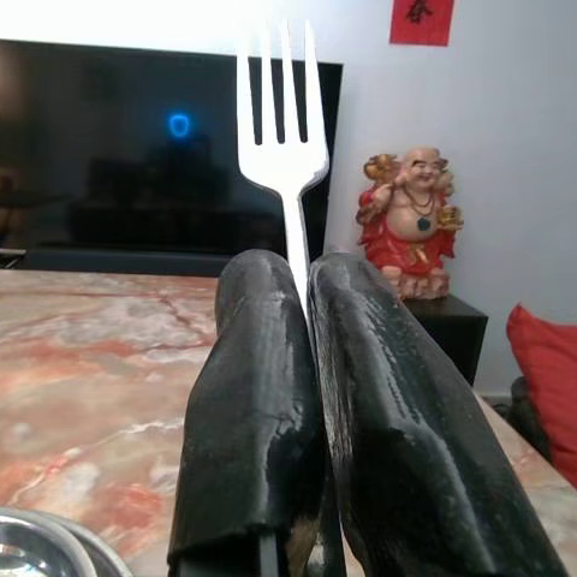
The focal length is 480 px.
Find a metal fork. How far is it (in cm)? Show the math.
Location: (287, 167)
Endpoints: (241, 169), (327, 166)
Span in the image = sqrt((327 - 241)^2 + (169 - 166)^2) = 86 px
Real span: about 2.2 cm
Distance from the camera = focal length * real span / span in the image = 480 * 2.2 / 86 = 12.3 cm
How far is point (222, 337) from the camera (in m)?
0.074
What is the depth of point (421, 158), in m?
1.362
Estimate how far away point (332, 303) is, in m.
0.076
